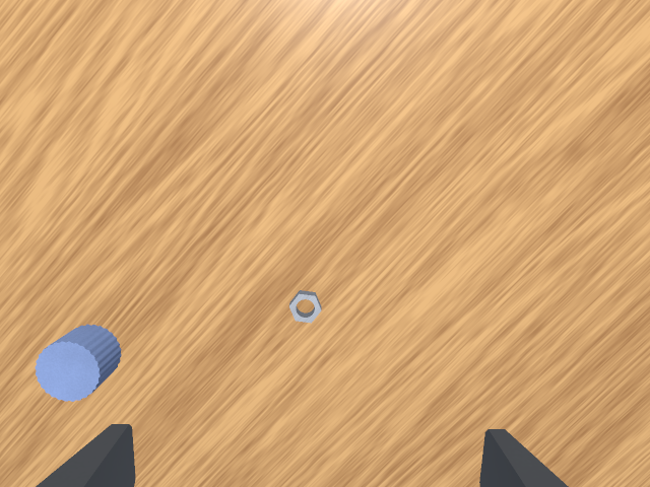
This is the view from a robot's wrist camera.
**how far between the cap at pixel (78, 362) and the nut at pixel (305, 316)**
roughly 9.8 centimeters

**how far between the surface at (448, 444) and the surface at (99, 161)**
roughly 21.2 centimeters

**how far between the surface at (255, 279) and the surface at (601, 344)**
roughly 16.8 centimeters

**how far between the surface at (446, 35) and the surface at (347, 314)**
roughly 13.1 centimeters

